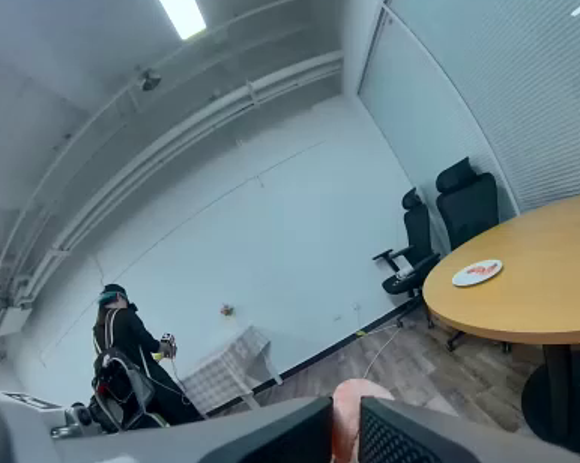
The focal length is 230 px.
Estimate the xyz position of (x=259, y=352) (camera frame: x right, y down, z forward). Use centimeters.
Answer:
(-34.9, 116.7, 205.6)

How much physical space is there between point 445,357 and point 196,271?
246.6 cm

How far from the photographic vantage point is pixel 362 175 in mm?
2294

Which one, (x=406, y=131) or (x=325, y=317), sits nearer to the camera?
(x=406, y=131)

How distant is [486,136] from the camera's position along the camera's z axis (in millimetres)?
977

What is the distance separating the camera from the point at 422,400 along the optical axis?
0.85 metres

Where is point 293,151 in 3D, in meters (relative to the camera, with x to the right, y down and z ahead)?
(0.022, -0.850, 2.450)

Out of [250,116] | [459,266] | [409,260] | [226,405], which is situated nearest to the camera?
[459,266]

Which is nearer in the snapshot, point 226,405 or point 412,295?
point 412,295

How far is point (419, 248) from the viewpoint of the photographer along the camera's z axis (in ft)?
5.99

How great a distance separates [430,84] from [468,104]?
1.034 ft

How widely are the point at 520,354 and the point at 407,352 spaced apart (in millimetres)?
831

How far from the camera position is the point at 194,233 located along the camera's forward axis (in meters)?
2.50

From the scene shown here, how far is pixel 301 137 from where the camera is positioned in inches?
96.75

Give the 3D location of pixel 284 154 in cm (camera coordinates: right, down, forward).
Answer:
(-7.0, -81.7, 246.1)

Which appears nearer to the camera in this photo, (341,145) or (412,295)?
(412,295)

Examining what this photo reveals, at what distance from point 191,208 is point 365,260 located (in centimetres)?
194.7

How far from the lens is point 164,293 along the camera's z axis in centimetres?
248.0

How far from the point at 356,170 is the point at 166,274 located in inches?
92.59

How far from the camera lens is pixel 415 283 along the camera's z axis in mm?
1690

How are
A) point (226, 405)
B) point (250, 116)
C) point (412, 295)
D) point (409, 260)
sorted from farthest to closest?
point (250, 116) → point (226, 405) → point (412, 295) → point (409, 260)

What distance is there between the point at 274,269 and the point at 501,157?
2.09 m

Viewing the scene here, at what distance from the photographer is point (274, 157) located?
8.111ft
